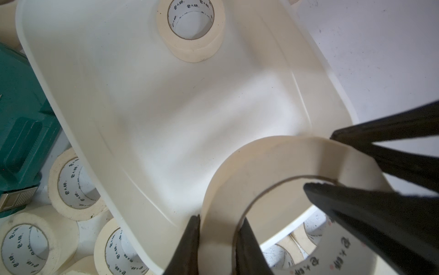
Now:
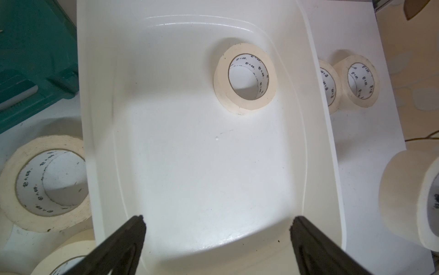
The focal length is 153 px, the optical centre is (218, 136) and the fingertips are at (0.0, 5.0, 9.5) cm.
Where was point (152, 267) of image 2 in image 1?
[181, 222]
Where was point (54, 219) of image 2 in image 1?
[91, 208]
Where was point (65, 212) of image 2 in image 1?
[96, 201]
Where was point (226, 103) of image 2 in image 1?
[183, 55]
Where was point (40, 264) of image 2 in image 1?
[96, 242]
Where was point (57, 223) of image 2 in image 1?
[94, 210]
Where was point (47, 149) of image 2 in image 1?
[66, 162]
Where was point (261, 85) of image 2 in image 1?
[212, 18]
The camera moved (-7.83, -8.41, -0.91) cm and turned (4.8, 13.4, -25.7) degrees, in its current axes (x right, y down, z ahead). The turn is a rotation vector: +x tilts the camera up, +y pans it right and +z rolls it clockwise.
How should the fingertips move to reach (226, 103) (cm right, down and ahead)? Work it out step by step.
Same point in image 1: (183, 55)
Lens distortion: small
Without the rotation = (183, 55) rotated by (-4.8, -13.4, 25.7) degrees = (184, 52)
Shift in y = 52 − 103 = -51 px
Pixels from centre = 52 − 136 = -84 px
Depth = (focal length × move down − pixels from centre × move ahead) ÷ shift = (153 × (-8.41) − (-84) × (-0.91)) ÷ (-51) = (-1286.73 − 76.44) ÷ (-51) = -1363.17 ÷ (-51) = 26.7 cm
Right of the camera ≈ 1.4 cm
Down from the camera ≈ -5.5 cm
Offset = (right, down, depth) − fingertips = (1.4, -5.5, 26.7) − (0.0, 5.0, 9.5) = (1.4, -10.5, 17.2) cm
Between the fingers? no
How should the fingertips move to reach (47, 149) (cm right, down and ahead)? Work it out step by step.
Same point in image 1: (66, 162)
Lens distortion: small
Without the rotation = (66, 162) rotated by (-4.8, -13.4, 25.7) degrees = (-25, 84)
Shift in x = -25 − 47 = -72 px
Pixels from centre = -25 − 218 = -243 px
Depth = (focal length × move right − pixels from centre × move ahead) ÷ shift = (153 × (-7.83) − (-243) × (-0.91)) ÷ (-72) = (-1197.99 − 221.13) ÷ (-72) = -1419.12 ÷ (-72) = 19.7 cm
Right of the camera ≈ -22.0 cm
Down from the camera ≈ 1.5 cm
Offset = (right, down, depth) − fingertips = (-22.0, 1.5, 19.7) − (0.0, 5.0, 9.5) = (-22.0, -3.5, 10.2) cm
Between the fingers? no
